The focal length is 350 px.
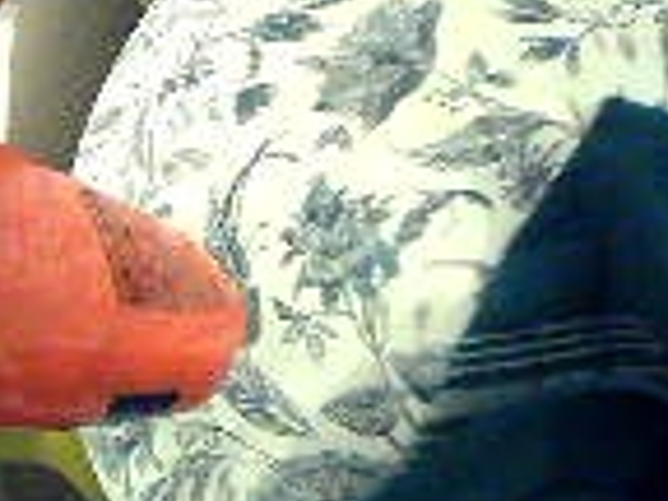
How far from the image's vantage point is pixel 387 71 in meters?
0.222

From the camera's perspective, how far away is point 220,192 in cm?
23.9

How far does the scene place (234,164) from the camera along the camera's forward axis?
0.239 m

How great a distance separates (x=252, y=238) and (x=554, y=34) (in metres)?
0.255

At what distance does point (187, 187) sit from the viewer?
247 millimetres

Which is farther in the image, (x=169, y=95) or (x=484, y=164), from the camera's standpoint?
(x=169, y=95)

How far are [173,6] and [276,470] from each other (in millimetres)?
422

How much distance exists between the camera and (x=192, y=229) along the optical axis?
0.791 feet

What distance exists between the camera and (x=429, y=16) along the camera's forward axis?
0.722ft

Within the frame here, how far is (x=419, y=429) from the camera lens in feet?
0.597

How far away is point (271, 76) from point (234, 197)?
9.8cm

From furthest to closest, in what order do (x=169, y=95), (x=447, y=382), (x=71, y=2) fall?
1. (x=71, y=2)
2. (x=169, y=95)
3. (x=447, y=382)

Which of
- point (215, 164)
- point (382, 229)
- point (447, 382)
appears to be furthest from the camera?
point (215, 164)

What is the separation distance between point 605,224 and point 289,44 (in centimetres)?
24.3

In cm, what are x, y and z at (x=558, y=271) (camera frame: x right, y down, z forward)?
(10.9, 1.3, 15.6)

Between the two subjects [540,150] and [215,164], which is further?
[215,164]

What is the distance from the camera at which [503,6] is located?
0.207 metres

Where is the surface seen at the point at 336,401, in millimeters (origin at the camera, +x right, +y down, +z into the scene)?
(3, 87, 197)

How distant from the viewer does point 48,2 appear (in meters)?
1.881

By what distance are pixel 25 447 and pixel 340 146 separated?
3.126ft

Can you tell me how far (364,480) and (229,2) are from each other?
15.33 inches

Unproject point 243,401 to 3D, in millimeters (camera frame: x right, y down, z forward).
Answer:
(-54, 96, 210)

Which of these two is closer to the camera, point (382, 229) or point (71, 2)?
point (382, 229)
